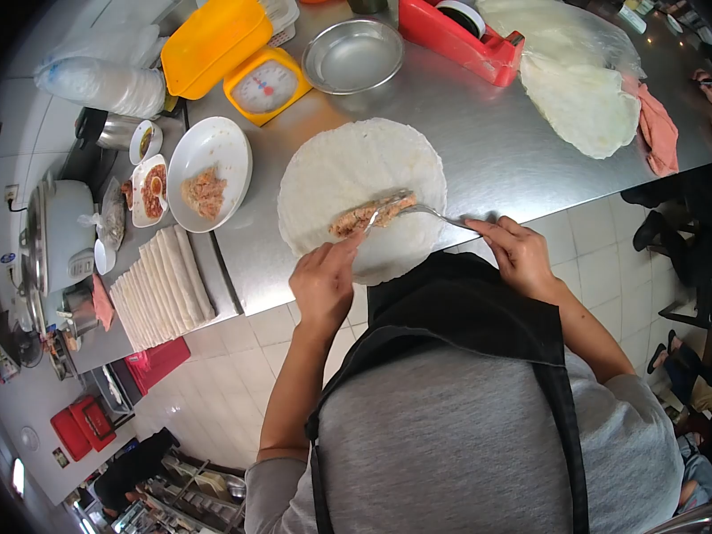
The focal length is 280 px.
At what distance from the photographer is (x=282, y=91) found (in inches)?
14.33

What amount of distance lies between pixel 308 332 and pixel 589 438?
0.315m

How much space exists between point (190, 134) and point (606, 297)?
179.6cm

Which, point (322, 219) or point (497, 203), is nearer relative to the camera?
point (497, 203)

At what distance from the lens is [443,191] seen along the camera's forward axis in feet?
1.200

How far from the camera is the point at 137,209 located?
46.8 centimetres

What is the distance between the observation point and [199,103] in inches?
17.13

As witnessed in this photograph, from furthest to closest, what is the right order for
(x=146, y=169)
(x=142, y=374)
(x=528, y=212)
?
(x=142, y=374) > (x=146, y=169) > (x=528, y=212)

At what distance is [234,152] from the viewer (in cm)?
42.1

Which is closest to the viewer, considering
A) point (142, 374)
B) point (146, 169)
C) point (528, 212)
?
point (528, 212)

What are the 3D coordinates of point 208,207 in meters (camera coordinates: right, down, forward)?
(-0.263, -0.106, 0.428)

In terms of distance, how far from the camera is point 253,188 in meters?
0.435

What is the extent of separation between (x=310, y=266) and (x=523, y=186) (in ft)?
1.053

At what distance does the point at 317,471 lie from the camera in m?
0.172

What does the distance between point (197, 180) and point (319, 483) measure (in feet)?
1.562

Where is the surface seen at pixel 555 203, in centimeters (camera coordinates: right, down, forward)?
(30.1, -10.0, 32.7)

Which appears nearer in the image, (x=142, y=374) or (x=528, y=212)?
(x=528, y=212)

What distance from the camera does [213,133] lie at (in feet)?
1.342

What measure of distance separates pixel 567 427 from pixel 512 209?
31.4cm

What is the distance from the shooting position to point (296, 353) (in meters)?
0.336

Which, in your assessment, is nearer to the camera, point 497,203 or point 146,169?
point 497,203

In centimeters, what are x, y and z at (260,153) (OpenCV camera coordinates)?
(-16.5, -19.4, 42.2)

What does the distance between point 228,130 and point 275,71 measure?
14.8 centimetres
